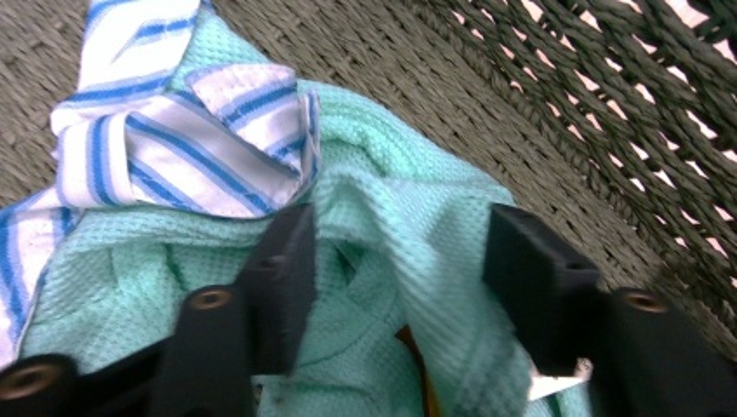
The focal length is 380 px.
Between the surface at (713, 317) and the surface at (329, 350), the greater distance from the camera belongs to the surface at (713, 317).
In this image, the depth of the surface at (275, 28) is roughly 146 millimeters.
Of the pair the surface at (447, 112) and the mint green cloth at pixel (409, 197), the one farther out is the surface at (447, 112).
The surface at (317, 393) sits 100 millimeters from the camera.
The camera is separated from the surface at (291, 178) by 105 millimeters.
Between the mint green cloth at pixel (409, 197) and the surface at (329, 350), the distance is 48 millimeters.
